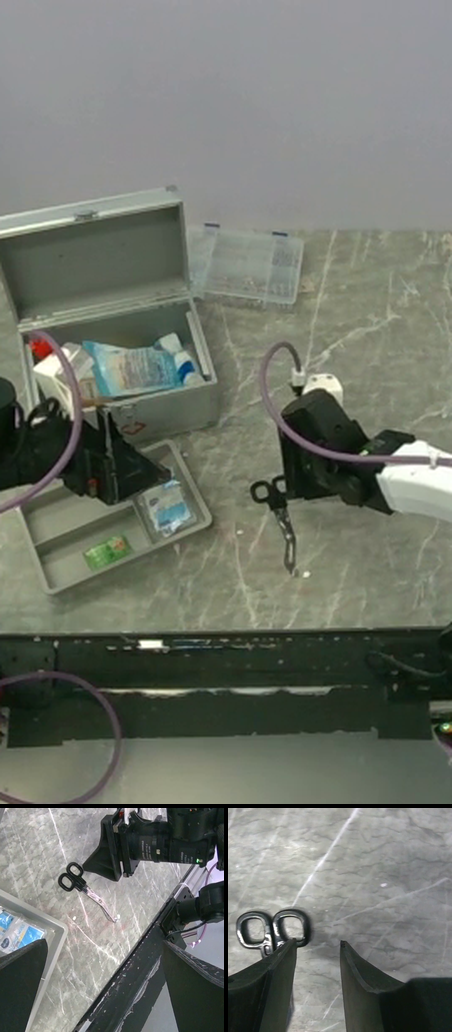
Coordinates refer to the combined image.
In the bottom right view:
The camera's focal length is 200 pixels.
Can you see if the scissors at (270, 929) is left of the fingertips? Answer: yes
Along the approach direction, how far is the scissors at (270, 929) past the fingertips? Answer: ~0.022m
